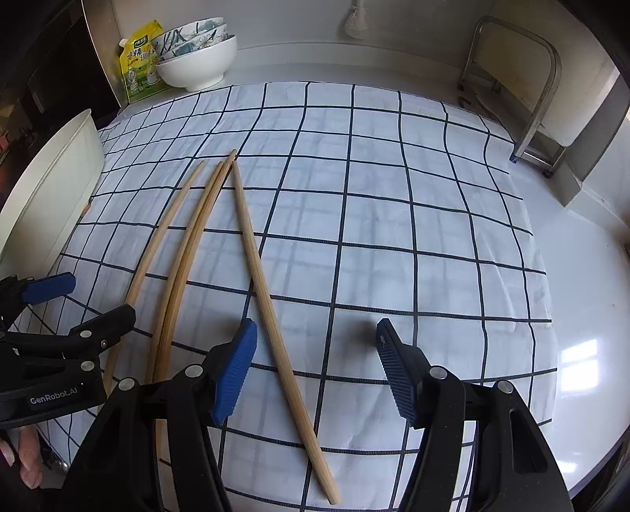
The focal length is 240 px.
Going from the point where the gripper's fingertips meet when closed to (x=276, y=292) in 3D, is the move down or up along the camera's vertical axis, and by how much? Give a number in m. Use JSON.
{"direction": "up", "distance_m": 0.023}

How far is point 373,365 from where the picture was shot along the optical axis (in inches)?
4.47

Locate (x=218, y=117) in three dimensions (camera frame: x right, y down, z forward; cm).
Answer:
(-10.7, -16.4, 21.1)

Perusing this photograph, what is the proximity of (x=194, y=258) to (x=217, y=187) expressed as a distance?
0.186 feet

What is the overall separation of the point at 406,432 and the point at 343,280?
9.1 cm

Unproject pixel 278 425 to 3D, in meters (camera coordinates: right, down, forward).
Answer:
(-0.019, 0.078, 0.101)

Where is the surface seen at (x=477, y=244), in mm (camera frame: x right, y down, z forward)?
(112, -17, 141)

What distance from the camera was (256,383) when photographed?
111 millimetres

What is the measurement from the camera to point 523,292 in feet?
0.406

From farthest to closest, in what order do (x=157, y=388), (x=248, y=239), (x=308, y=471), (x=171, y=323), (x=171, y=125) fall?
1. (x=171, y=125)
2. (x=248, y=239)
3. (x=171, y=323)
4. (x=308, y=471)
5. (x=157, y=388)

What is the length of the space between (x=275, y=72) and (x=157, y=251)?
332 mm

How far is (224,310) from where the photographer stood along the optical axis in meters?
0.128

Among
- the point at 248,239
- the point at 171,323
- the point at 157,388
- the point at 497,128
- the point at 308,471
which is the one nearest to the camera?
the point at 157,388

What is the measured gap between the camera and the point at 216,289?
0.133m

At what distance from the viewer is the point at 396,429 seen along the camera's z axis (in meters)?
0.098

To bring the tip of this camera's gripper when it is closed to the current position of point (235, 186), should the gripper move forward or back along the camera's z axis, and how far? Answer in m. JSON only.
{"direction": "forward", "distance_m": 0.036}

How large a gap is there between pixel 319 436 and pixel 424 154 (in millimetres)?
222

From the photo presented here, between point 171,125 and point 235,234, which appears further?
point 171,125

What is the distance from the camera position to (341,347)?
11.8 centimetres

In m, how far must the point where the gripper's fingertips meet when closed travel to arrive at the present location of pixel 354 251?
0.053

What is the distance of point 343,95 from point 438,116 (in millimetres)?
94

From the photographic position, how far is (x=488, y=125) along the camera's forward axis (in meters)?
0.169

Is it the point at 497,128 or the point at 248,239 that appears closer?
the point at 248,239

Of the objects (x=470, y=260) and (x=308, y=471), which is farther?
(x=470, y=260)

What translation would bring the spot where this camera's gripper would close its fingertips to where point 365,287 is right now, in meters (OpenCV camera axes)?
(0.026, -0.026, 0.003)

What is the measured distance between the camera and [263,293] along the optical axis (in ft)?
0.426

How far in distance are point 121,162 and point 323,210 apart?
0.260 m
